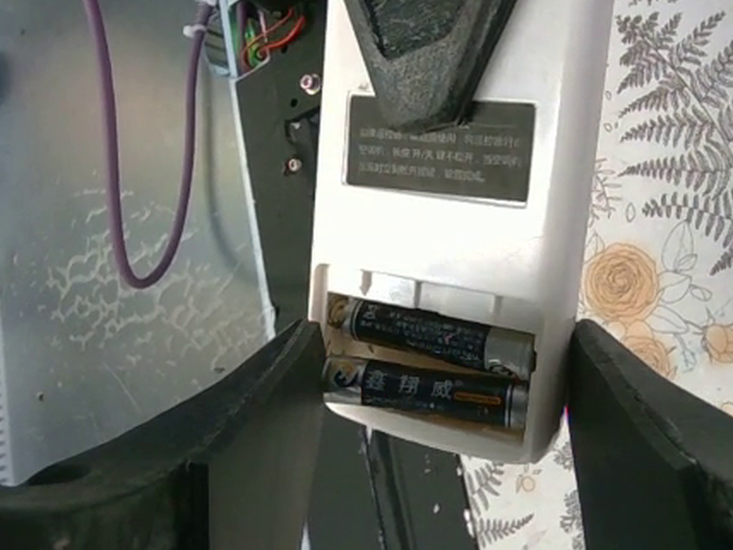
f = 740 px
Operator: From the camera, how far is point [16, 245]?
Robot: Roughly 717 millimeters from the viewpoint.
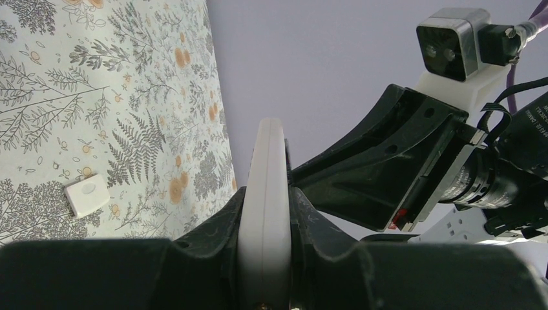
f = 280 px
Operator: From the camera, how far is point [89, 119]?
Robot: Roughly 307 millimeters from the viewpoint.
